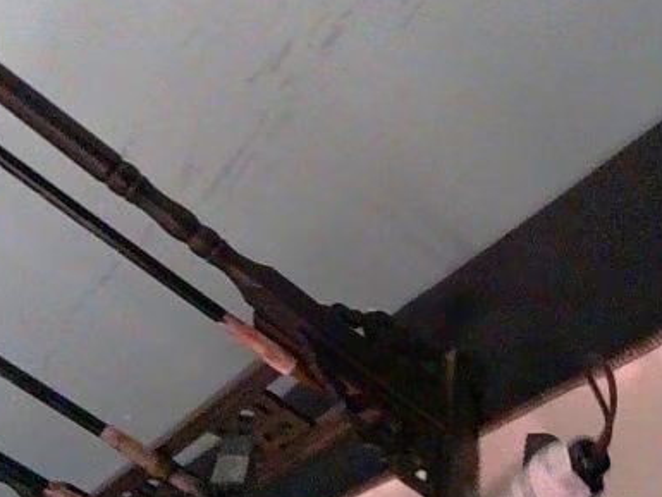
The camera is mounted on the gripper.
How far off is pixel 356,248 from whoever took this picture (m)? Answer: It's roughly 0.476 meters from the lens.
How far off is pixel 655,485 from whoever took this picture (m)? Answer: It's roughly 0.229 meters from the lens.
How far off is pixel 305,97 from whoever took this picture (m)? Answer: It's roughly 0.411 meters from the lens.
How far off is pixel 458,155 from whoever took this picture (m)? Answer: It's roughly 0.415 meters from the lens.
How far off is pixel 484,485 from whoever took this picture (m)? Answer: It's roughly 0.303 meters from the lens.
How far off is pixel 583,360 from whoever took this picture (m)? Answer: It's roughly 0.303 meters from the lens.
